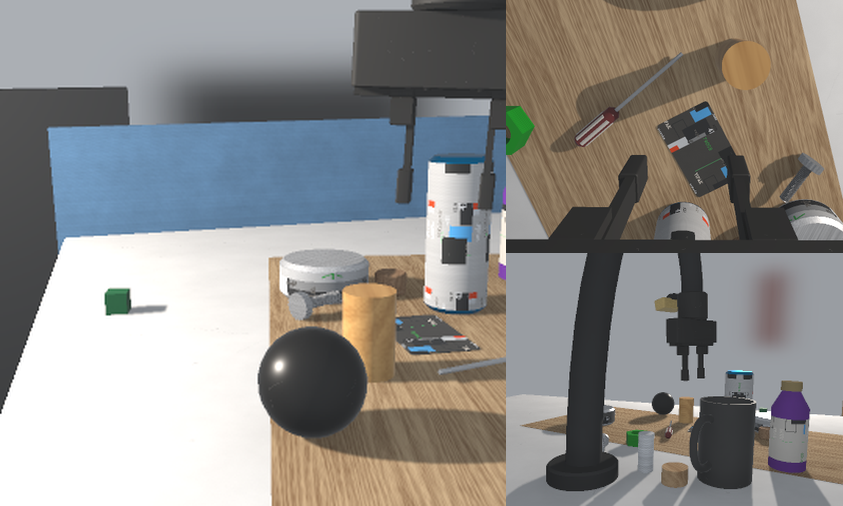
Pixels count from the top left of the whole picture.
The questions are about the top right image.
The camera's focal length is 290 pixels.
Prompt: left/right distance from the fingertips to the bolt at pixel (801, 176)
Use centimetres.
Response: right 10.2

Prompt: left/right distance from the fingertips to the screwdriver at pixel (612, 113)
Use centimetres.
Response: left 7.2

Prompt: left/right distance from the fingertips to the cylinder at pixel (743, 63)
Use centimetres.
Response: right 3.7

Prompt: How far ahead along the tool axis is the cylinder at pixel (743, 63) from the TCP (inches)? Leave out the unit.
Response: 2.0

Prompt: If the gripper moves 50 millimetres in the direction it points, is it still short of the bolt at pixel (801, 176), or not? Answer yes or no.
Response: Yes.

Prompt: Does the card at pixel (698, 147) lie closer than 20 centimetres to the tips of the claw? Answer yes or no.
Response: Yes.

